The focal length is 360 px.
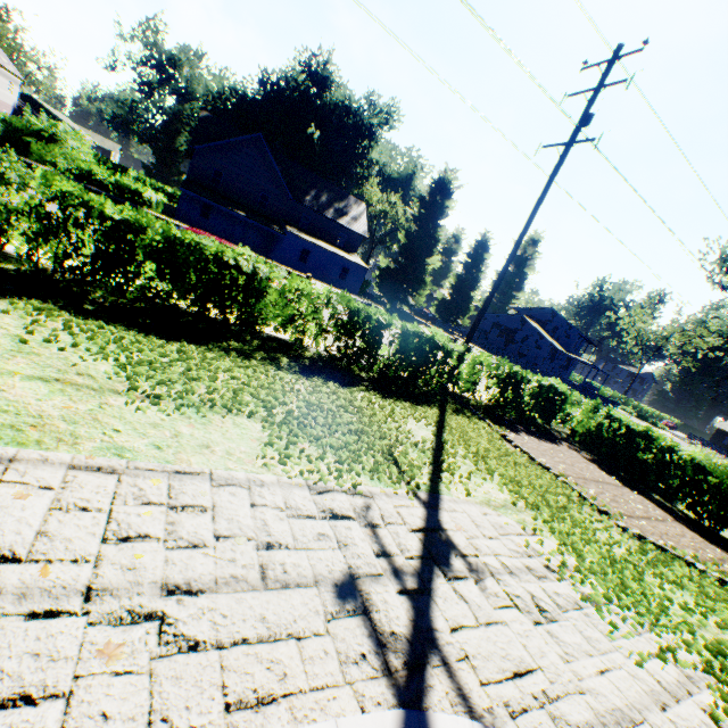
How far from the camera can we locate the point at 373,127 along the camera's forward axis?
5156 centimetres

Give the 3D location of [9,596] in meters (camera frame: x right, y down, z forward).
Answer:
(-2.04, 1.34, 2.10)

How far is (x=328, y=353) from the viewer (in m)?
10.0

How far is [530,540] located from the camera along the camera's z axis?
5379 millimetres

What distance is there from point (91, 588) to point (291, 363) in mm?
6015

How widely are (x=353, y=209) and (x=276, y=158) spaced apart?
10703 millimetres

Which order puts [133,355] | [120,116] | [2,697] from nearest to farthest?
[2,697] → [133,355] → [120,116]

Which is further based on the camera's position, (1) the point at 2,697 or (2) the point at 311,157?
(2) the point at 311,157

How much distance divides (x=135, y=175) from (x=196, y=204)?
1030 inches

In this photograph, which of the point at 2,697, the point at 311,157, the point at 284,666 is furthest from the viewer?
the point at 311,157

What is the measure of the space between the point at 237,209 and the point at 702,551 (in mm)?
39278

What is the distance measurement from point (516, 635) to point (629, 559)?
4259mm

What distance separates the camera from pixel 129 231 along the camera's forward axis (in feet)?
22.2

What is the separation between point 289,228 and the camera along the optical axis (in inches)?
1531

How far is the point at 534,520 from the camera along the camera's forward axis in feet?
20.0

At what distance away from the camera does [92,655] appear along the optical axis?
2012 mm

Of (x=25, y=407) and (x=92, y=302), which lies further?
(x=92, y=302)

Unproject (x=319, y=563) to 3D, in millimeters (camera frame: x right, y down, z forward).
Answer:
(-406, 1805, 3291)

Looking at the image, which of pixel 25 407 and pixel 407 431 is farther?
pixel 407 431

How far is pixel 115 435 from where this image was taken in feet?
12.2

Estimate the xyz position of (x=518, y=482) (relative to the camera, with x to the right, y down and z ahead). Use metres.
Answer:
(3.12, 2.41, 7.37)

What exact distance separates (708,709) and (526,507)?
9.79 feet

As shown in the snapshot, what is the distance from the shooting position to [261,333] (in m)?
8.45
